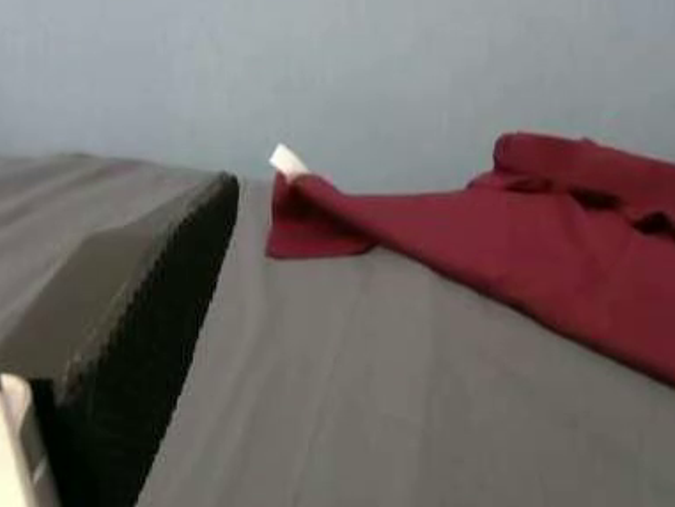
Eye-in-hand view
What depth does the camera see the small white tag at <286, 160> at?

52.0 centimeters

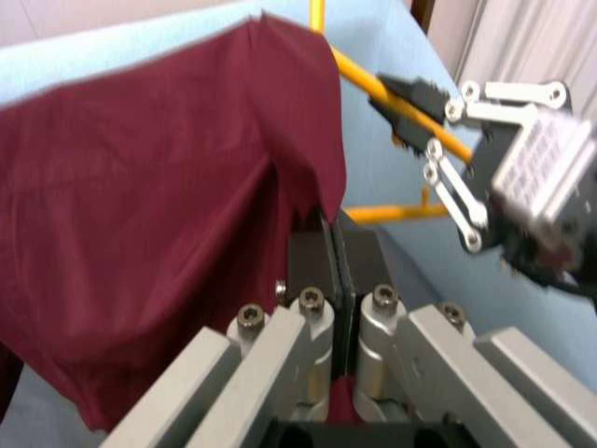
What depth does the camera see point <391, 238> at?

73.2 centimeters

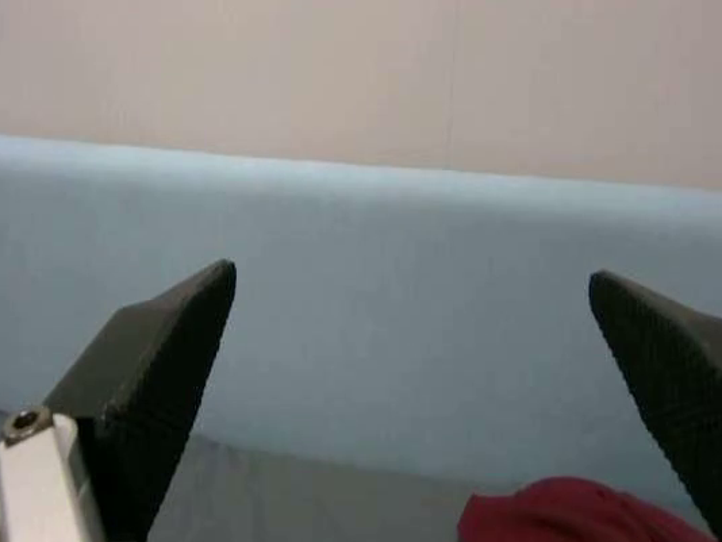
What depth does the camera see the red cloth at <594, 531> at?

43.8 centimeters

